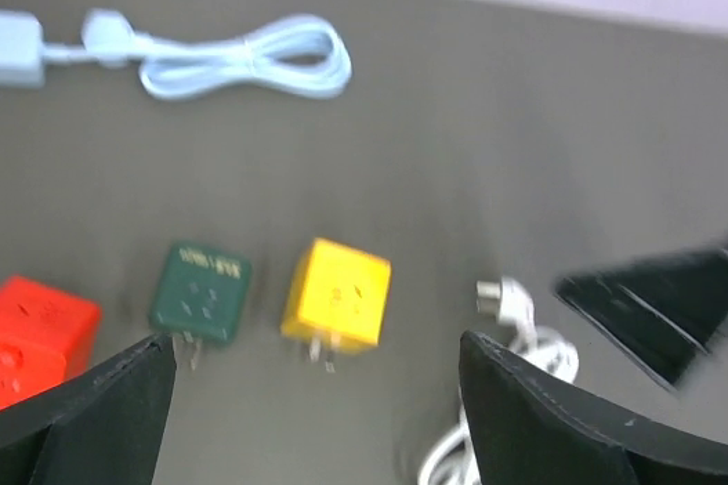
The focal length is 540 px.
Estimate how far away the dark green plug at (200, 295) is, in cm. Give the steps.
True size ≈ 6.2 cm
Edge pixels: (188, 340), (214, 249)
Size in pixels = √((214 − 188)² + (340 − 249)²) = 95 px
Distance from the camera = focal length × true size ÷ size in pixels = 540 × 6.2 ÷ 95 = 35.2 cm
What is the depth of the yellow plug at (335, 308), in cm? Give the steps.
True size ≈ 7.7 cm
Edge pixels: (326, 348), (351, 248)
Size in pixels = √((351 − 326)² + (348 − 248)²) = 103 px
Distance from the camera = focal length × true size ÷ size in pixels = 540 × 7.7 ÷ 103 = 40.4 cm
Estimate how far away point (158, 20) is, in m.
0.45
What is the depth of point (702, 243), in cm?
55.6
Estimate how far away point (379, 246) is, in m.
0.45
